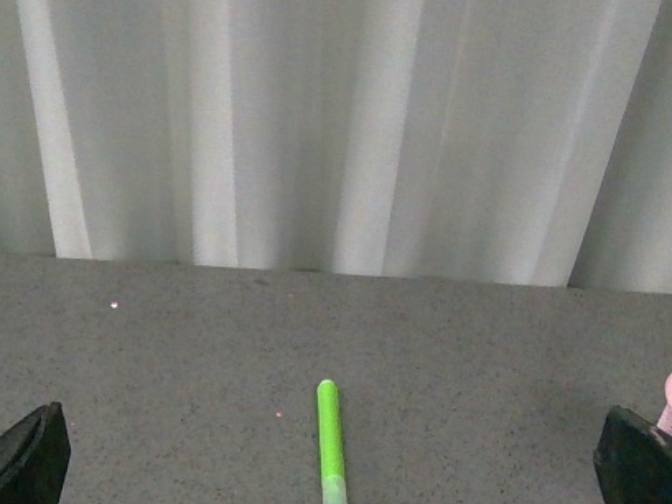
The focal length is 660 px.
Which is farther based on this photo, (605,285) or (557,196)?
(605,285)

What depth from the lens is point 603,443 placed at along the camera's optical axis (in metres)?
0.101

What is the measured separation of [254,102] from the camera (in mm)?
584

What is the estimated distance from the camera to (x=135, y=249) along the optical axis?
687 mm

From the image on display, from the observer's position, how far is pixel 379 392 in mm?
518

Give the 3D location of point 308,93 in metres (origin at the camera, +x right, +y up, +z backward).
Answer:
(-0.027, 0.148, -0.626)

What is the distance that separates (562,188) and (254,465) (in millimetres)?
391

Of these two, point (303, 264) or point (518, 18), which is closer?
point (518, 18)

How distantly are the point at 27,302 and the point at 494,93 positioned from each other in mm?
476

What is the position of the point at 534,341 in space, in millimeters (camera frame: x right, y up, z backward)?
(177, -81, -607)

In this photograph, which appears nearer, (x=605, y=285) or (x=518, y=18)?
(x=518, y=18)

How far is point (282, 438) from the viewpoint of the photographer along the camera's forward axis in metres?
0.462

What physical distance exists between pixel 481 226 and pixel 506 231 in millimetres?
29

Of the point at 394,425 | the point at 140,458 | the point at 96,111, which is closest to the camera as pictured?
the point at 140,458

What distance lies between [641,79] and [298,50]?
307 millimetres

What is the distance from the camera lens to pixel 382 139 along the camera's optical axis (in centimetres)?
60.5

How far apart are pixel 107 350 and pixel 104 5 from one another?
0.968 feet

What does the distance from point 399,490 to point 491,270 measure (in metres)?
0.338

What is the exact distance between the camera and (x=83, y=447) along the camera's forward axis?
1.417 feet

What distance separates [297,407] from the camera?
0.492m

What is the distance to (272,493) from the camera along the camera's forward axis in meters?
0.417

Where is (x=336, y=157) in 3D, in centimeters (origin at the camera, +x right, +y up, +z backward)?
(0.0, 9.2, -65.3)

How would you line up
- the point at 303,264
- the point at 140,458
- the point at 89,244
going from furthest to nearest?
the point at 303,264, the point at 89,244, the point at 140,458
